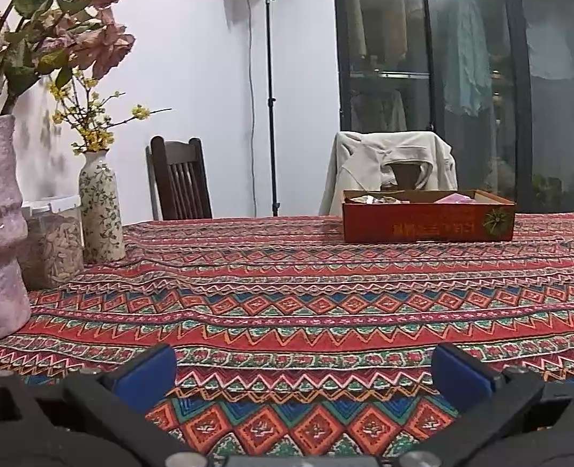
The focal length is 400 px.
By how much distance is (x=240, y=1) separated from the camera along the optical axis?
6.365ft

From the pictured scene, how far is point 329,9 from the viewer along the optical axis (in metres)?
2.01

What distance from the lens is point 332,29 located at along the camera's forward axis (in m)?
2.03

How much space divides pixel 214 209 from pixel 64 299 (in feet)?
3.87

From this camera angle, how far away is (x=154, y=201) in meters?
1.12

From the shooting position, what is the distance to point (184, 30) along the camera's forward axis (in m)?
1.30

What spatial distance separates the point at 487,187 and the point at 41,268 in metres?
2.40

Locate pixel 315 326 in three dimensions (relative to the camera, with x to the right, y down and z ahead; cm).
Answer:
(2.7, 8.8, 37.2)

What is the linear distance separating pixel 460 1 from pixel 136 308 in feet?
8.31

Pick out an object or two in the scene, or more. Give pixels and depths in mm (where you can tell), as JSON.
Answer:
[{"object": "floral vase", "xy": [99, 207], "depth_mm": 612}, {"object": "jacket", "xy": [362, 160], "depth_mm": 1556}, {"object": "clear jar", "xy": [50, 239]}, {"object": "orange cardboard box", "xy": [429, 221], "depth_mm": 676}]

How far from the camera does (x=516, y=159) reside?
2161 mm

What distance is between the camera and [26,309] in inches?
15.16

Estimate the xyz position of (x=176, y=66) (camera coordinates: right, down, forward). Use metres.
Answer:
(-0.383, -0.573, 1.257)

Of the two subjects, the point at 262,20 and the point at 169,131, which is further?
the point at 262,20

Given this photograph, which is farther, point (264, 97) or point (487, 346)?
point (264, 97)

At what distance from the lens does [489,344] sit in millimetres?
308

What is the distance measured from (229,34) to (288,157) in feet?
2.44
